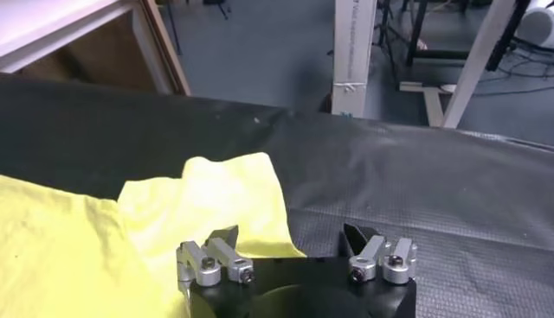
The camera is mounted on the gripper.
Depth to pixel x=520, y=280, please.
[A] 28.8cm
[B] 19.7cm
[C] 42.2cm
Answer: B
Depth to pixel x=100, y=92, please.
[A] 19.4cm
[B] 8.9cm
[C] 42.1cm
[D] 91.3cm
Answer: C
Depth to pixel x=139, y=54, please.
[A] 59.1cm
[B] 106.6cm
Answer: B
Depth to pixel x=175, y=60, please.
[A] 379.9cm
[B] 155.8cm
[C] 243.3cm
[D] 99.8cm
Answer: D
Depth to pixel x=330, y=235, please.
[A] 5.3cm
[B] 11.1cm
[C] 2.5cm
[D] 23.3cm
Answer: D
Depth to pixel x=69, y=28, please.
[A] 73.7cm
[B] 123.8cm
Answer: A
